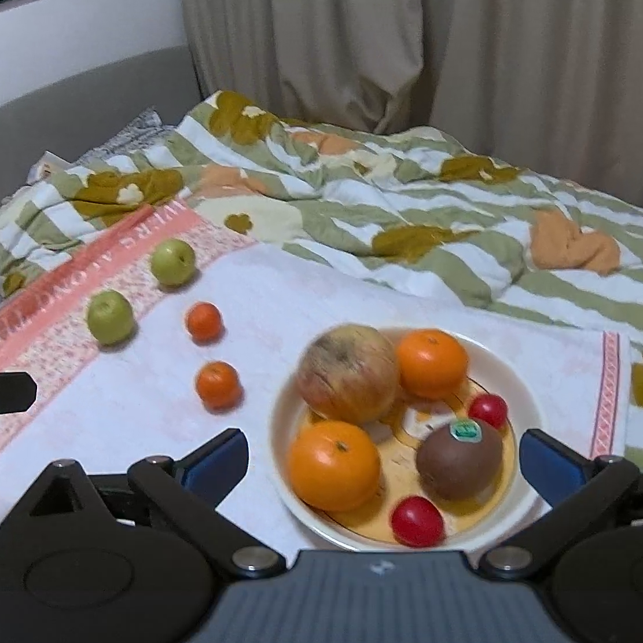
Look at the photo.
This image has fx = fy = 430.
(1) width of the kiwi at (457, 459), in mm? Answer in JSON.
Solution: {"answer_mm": 57}
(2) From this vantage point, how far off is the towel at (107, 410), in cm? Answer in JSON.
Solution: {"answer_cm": 33.0}
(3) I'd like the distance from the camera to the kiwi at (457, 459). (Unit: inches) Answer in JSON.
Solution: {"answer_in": 10.2}
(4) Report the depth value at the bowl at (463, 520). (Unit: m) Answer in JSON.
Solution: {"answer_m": 0.267}
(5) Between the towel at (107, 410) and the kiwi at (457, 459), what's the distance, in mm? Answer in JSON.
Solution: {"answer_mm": 302}
